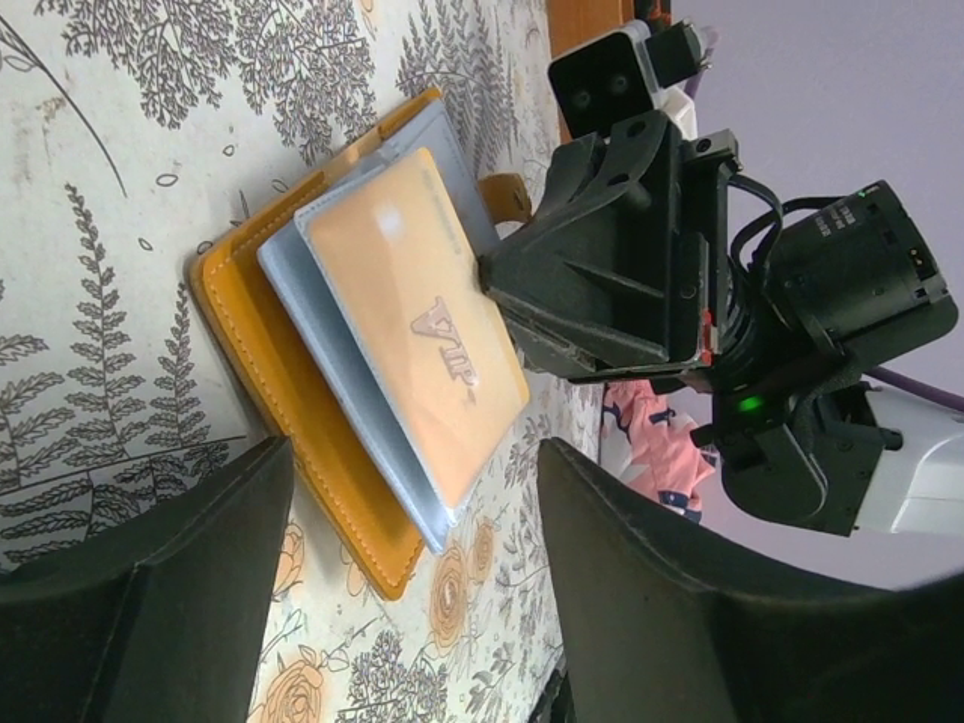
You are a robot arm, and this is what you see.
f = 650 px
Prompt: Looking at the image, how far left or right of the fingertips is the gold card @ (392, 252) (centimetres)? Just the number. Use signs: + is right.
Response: -0.6

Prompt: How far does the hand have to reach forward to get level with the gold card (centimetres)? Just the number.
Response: 4.2

